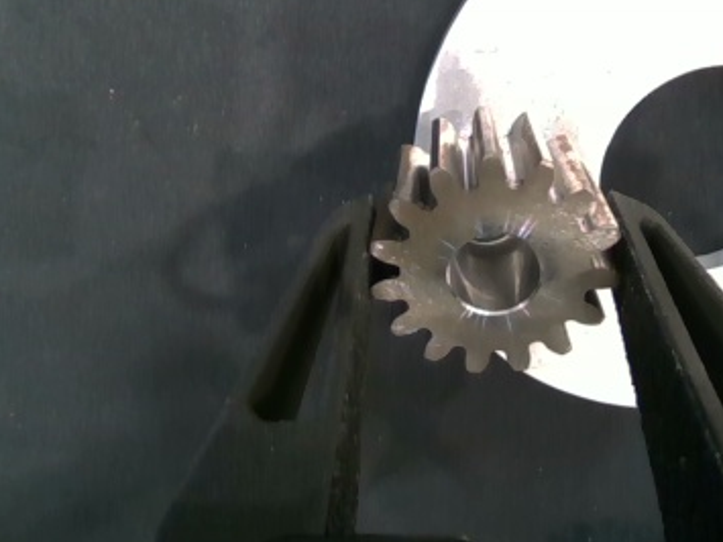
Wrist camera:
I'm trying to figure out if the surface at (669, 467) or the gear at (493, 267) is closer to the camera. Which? The surface at (669, 467).
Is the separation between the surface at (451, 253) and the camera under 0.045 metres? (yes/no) No.
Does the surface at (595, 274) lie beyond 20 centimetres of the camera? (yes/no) No.
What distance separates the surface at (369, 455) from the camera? Approximately 20.4 centimetres.
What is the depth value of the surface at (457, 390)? Approximately 19.0 centimetres.
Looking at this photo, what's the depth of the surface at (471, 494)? Approximately 20.8 centimetres.
